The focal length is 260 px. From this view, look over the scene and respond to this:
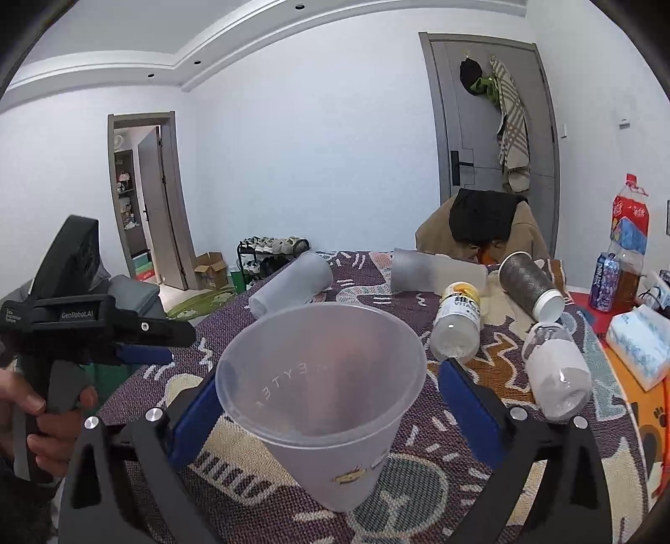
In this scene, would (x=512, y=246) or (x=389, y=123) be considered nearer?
(x=512, y=246)

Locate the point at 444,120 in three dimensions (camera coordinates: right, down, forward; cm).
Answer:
(72.2, -110.3, 133.1)

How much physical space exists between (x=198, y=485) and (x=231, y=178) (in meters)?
2.516

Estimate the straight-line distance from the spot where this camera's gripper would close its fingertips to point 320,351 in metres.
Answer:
0.014

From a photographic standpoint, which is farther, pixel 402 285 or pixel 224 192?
pixel 224 192

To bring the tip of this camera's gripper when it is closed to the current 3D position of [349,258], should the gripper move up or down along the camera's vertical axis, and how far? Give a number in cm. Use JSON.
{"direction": "up", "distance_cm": 10.5}

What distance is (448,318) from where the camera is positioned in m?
0.288

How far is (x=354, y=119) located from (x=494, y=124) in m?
0.997

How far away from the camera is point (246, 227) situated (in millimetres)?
2339

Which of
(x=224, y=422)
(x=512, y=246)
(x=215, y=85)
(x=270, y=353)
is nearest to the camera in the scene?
(x=270, y=353)

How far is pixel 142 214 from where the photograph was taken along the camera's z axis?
2.884m

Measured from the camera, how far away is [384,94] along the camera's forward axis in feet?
4.621

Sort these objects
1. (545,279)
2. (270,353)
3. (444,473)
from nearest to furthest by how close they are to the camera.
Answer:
(270,353) → (444,473) → (545,279)

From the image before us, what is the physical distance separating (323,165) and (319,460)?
1989mm

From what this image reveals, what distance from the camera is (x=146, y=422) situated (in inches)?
2.34

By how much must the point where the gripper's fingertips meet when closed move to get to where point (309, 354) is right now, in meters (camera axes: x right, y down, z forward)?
(-0.015, 0.001, 0.011)

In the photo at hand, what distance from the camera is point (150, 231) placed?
8.962 ft

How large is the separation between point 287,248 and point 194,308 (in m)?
1.159

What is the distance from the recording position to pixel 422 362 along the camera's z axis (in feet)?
0.326

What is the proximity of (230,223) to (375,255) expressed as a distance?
2200 mm

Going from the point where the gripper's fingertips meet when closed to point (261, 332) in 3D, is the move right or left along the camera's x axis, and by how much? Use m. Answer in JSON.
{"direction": "left", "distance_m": 0.039}

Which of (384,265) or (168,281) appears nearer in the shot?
(384,265)

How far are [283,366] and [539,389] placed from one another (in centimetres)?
25.5

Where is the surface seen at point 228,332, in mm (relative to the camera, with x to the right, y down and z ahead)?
(-175, 75, 397)

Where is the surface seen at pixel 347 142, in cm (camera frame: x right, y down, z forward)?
(9.3, -105.4, 166.4)

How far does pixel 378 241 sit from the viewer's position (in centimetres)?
189.3

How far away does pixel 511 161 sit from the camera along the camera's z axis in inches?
45.41
